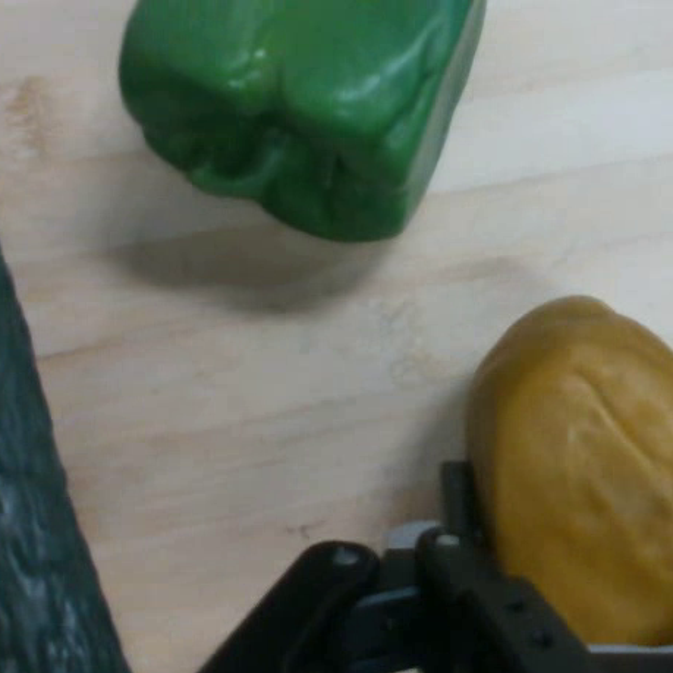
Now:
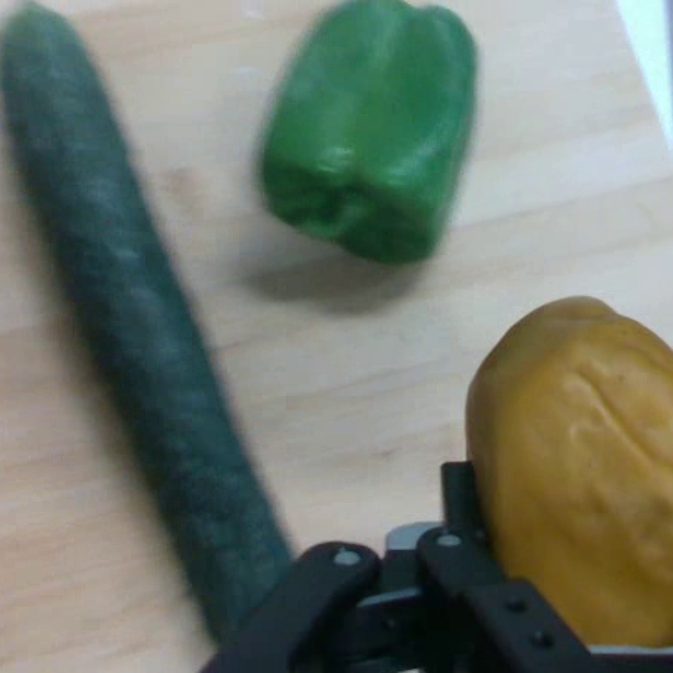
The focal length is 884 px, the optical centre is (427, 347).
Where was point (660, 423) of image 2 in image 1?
moved
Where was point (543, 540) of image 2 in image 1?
moved
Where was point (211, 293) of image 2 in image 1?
[60, 269]
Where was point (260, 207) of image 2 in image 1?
[142, 142]
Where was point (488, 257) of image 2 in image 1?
[483, 241]
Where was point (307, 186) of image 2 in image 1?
[199, 110]
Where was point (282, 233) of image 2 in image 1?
[172, 185]
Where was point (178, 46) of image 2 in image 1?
out of view
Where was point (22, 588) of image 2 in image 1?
out of view
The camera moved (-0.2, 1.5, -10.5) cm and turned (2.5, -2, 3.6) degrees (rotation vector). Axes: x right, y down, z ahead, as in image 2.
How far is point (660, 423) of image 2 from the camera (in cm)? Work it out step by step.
Same point in image 1: it moved, so can't triangulate
Depth by eye: about 14.7 cm
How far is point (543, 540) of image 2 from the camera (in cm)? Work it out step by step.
Same point in image 1: it moved, so can't triangulate
Depth by eye: about 14.2 cm
